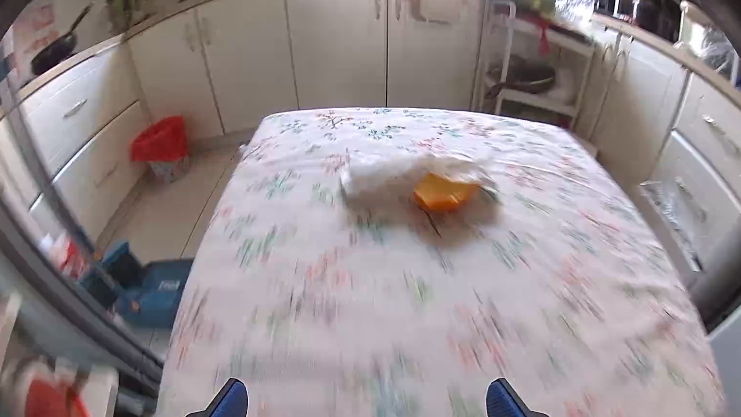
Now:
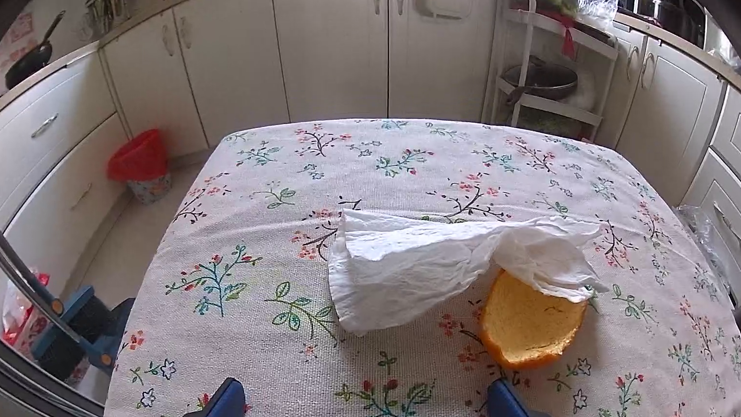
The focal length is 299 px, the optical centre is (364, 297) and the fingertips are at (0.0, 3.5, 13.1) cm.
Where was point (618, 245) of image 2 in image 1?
[527, 176]
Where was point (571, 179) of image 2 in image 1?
[503, 141]
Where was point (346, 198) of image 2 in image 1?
[350, 149]
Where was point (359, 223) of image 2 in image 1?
[357, 157]
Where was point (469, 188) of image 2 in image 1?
[424, 145]
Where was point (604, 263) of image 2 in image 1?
[509, 182]
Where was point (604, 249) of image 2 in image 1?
[512, 176]
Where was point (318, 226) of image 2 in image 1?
[334, 161]
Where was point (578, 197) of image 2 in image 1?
[504, 151]
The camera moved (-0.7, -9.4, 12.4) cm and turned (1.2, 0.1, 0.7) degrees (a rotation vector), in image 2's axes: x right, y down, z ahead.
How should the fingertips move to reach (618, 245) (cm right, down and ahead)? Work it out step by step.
Same point in image 1: (527, 176)
Lens distortion: too large to triangulate
Estimated depth ≈ 15.9 cm
Right of the camera ≈ 18.7 cm
Down from the camera ≈ -3.9 cm
From the fingertips = (right, down, depth) - fingertips = (18.7, -3.9, 15.9) - (0.0, 3.5, 13.1) = (18.7, -7.4, 2.8) cm
Between the fingers? no
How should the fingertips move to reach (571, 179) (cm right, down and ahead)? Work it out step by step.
Same point in image 1: (503, 141)
Lens distortion: too large to triangulate
Estimated depth ≈ 20.4 cm
Right of the camera ≈ 18.5 cm
Down from the camera ≈ -10.6 cm
From the fingertips = (right, down, depth) - fingertips = (18.5, -10.6, 20.4) - (0.0, 3.5, 13.1) = (18.5, -14.1, 7.3) cm
Between the fingers? no
